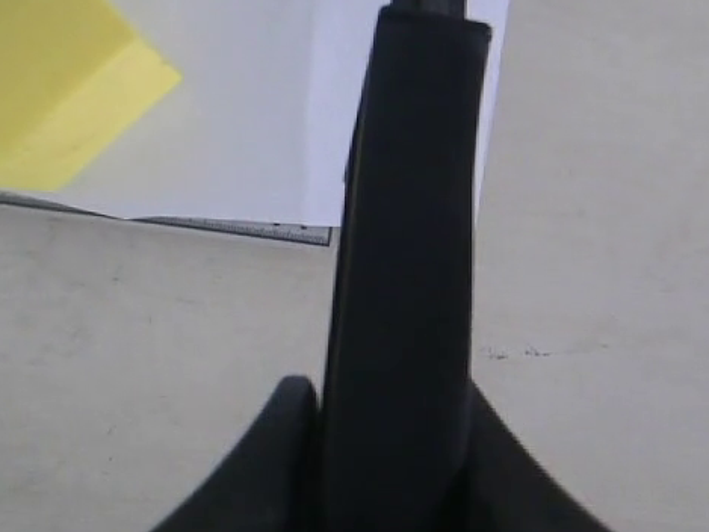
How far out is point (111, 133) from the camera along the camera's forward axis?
254mm

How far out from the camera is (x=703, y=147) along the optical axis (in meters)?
0.300

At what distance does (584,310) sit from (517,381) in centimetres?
4.0

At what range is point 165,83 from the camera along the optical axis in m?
0.251

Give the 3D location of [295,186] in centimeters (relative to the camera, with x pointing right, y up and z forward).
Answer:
(-2.1, 2.8, 26.3)

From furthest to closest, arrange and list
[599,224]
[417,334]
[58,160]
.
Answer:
[599,224] → [58,160] → [417,334]

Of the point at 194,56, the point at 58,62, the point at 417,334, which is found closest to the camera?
the point at 417,334

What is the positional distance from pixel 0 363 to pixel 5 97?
14.1cm

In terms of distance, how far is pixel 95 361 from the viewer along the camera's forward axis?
308 millimetres

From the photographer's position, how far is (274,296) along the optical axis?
306 millimetres

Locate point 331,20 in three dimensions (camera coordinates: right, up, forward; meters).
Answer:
(-0.008, 0.086, 0.259)

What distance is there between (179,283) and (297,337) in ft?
0.173

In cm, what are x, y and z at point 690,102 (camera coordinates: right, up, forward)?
(13.6, 6.7, 29.9)

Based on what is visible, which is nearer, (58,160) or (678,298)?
(58,160)

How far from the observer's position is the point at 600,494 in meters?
0.313

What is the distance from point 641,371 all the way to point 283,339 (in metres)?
0.147

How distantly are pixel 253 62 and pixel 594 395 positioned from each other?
19.0 cm

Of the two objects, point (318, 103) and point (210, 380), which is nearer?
point (318, 103)

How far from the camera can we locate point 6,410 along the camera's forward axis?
1.017 ft

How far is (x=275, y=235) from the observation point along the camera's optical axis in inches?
10.60

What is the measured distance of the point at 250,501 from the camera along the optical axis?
83 mm

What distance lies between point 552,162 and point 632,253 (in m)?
0.050
